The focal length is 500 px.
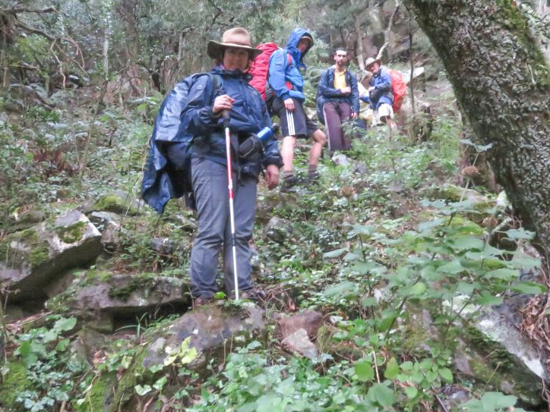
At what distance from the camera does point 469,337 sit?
3323 millimetres

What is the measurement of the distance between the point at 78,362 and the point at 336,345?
1.82 m

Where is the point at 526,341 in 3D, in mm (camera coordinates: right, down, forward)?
(1565, 839, 3217)

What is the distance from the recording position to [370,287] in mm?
3066

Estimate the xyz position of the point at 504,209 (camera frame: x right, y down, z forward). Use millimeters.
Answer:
(1656, 18, 3666)

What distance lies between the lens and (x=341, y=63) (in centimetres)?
807

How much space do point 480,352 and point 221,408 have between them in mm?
1662

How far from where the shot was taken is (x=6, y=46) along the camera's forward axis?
805 centimetres

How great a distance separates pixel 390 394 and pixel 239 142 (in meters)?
2.54

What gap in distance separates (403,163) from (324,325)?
2.70m

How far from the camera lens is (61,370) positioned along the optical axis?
3584mm

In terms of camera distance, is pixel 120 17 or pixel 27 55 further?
pixel 120 17

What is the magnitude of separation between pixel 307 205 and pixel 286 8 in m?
12.2

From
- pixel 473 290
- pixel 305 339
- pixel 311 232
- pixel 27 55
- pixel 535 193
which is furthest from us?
pixel 27 55

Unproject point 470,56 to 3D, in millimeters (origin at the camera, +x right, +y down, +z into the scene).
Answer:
(1166, -894, 2982)

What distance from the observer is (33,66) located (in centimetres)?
869

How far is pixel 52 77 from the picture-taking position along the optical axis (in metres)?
9.48

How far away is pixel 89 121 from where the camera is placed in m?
7.30

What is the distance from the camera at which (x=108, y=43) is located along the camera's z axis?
31.1ft

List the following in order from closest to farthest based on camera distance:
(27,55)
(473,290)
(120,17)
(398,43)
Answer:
(473,290)
(27,55)
(120,17)
(398,43)

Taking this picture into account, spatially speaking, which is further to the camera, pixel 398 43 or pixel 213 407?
pixel 398 43

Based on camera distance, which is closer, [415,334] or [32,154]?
[415,334]

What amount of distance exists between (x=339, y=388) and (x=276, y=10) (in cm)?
1109
